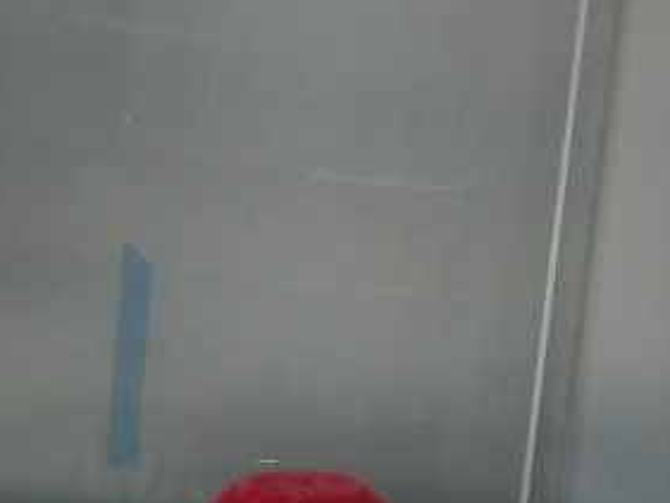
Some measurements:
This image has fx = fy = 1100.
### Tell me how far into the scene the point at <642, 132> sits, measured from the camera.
about 0.390 m

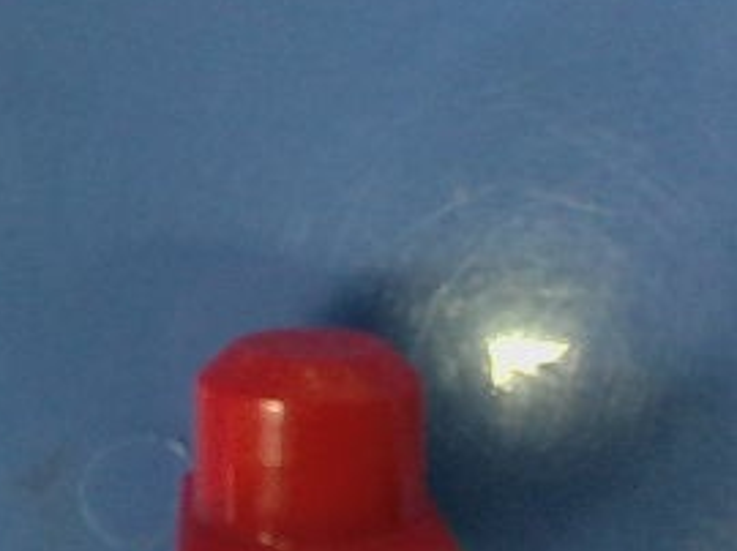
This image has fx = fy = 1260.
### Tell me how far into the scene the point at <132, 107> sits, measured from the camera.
about 0.171 m

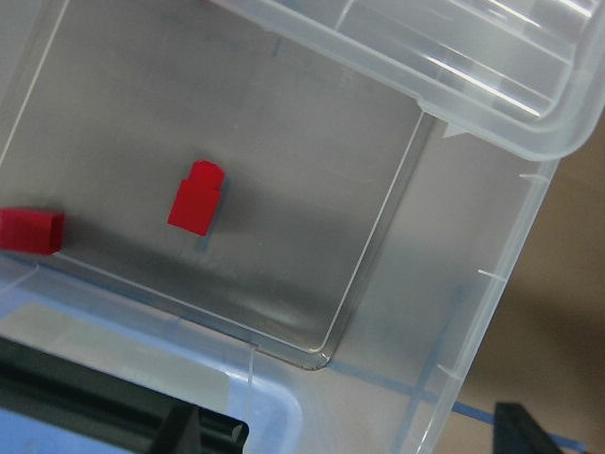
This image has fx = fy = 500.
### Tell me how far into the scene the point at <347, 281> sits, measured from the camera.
about 0.392 m

